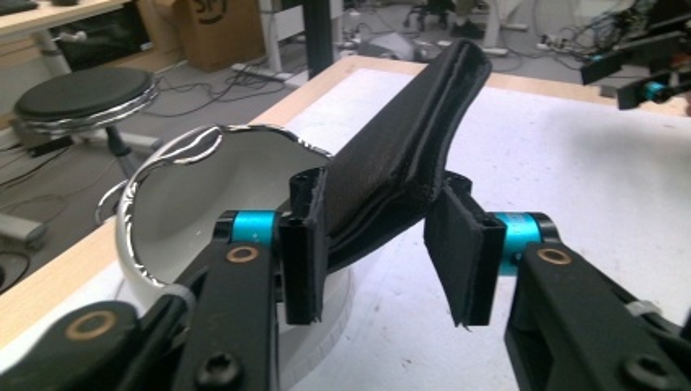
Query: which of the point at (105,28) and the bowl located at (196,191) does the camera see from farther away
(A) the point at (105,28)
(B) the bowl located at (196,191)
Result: A
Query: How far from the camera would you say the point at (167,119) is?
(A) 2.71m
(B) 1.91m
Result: B
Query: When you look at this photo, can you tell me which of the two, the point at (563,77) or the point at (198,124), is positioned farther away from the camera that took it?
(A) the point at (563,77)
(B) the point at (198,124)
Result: A
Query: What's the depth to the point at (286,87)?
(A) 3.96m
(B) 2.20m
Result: B
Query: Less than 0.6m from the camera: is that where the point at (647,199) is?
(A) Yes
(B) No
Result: A
